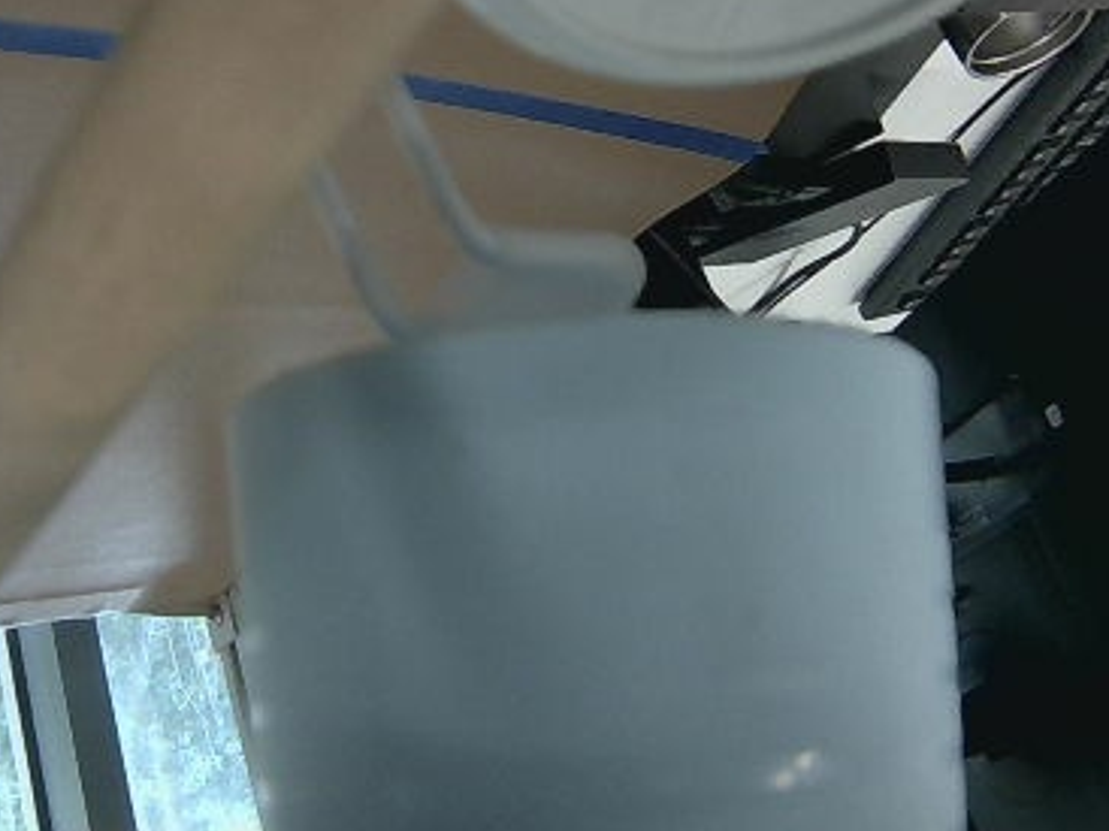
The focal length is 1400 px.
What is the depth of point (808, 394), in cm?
10.8
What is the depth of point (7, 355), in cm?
9.3
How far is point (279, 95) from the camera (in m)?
0.073
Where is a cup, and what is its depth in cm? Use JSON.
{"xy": [596, 602], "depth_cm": 9.9}
